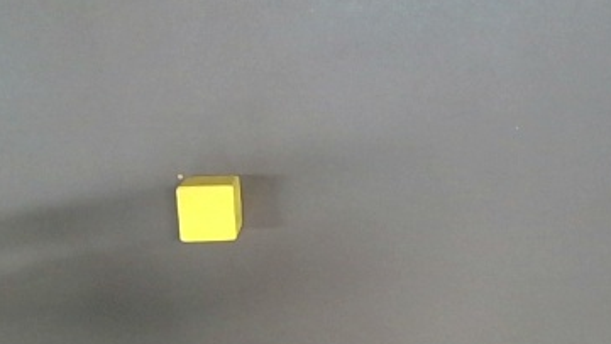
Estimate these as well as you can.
Quick one: depth of the yellow block? Roughly is fine.
22 inches
Planning a pinch grasp on the yellow block: how wide is it? Roughly is fine.
2 inches
